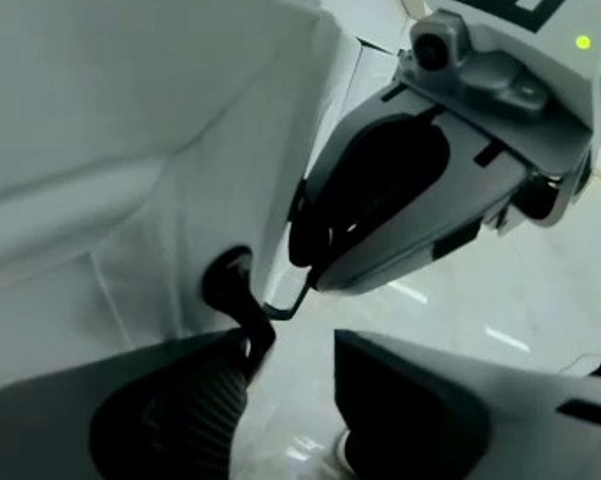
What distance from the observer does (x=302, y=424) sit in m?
0.55

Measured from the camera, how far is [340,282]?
0.352 ft

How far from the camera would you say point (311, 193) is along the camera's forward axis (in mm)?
132

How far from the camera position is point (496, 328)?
0.90m

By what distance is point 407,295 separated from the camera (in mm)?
914

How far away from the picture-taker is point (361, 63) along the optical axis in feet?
1.06

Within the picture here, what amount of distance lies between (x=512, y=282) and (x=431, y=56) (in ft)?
4.92

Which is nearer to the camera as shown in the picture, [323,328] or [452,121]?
[452,121]

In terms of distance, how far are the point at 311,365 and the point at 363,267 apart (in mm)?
631

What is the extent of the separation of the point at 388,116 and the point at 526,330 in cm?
132.6

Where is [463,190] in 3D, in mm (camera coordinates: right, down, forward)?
(60, -17, 88)

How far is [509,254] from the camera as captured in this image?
1.32 meters

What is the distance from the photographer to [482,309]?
3.151 feet

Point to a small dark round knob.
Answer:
[228,275]

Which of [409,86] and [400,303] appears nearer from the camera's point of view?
[409,86]

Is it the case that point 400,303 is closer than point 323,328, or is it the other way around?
point 323,328

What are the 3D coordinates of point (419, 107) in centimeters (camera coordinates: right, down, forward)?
(5.5, -6.0, 10.6)

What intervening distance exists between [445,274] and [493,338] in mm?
322
